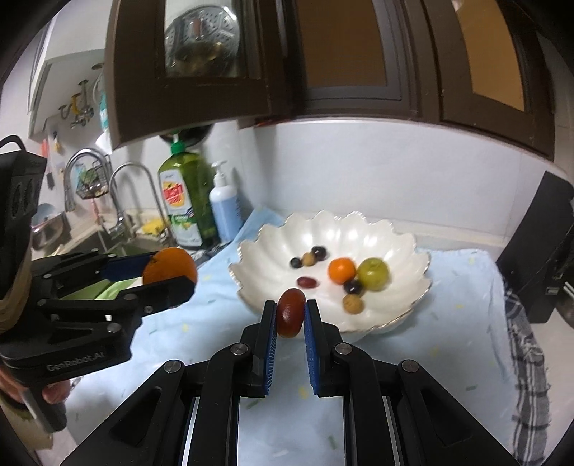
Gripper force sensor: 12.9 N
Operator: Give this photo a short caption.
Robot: Gripper working in a kitchen
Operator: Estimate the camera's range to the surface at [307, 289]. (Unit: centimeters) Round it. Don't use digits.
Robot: Thirty-three centimetres
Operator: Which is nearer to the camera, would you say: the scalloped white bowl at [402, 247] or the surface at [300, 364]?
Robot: The surface at [300, 364]
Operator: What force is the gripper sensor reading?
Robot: 12.9 N
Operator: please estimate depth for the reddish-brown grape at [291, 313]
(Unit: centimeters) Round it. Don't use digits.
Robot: Twelve centimetres
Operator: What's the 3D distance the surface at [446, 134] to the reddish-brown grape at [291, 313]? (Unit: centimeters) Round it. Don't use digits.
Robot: Thirty-nine centimetres
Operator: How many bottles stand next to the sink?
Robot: Two
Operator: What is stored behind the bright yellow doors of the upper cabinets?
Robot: The upper cabinet doors are dark brown, not bright yellow.
